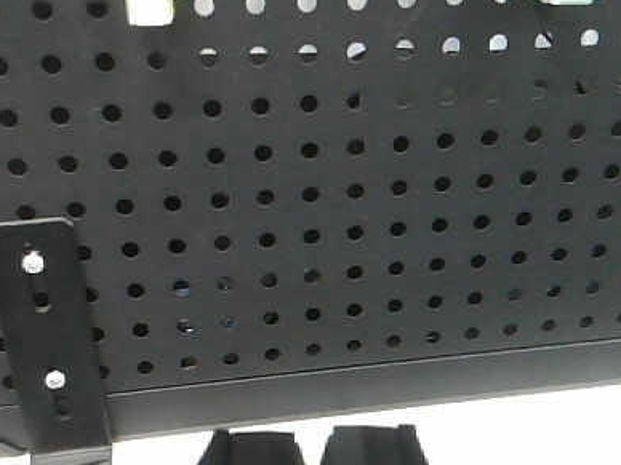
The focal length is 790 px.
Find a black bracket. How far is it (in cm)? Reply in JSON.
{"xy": [32, 262], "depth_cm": 26.9}
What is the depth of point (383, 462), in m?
0.102
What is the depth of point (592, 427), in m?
0.319
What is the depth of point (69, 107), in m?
0.251
